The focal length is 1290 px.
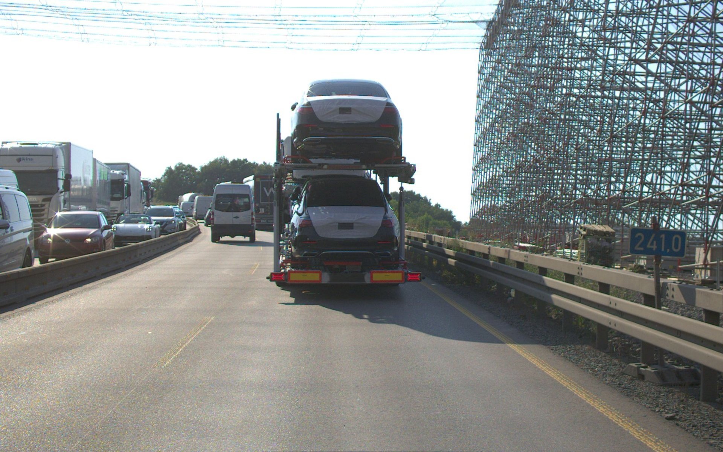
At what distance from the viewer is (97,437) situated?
8.54 m

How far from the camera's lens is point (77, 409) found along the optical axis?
32.1 feet

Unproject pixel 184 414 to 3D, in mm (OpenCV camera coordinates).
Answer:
(-1281, 1407, 9457)

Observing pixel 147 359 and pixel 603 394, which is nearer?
pixel 603 394

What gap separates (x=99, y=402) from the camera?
10.0 meters

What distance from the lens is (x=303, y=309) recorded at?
19.5 meters

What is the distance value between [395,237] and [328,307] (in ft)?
5.27

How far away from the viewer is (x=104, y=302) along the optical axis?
20.5 meters

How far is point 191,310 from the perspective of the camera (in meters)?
19.0

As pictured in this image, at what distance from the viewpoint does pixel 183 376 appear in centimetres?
1166

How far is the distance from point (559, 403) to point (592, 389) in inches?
31.8

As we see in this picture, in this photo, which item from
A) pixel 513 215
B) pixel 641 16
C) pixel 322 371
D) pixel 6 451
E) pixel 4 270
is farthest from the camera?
pixel 513 215

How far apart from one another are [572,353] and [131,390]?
5.32m

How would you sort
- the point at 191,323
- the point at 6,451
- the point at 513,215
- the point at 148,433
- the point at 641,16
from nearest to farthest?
1. the point at 6,451
2. the point at 148,433
3. the point at 191,323
4. the point at 641,16
5. the point at 513,215

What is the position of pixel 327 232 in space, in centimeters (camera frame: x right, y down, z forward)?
(-51, 18, 2080)

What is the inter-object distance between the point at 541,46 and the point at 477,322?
5195cm

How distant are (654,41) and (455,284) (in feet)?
67.8

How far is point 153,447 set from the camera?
824 cm

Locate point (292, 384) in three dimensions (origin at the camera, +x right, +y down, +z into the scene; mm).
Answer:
(-583, 1417, 11321)

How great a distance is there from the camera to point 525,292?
20.2 metres

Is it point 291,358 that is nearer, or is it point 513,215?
point 291,358

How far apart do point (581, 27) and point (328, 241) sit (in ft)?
112

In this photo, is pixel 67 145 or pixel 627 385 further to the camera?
pixel 67 145
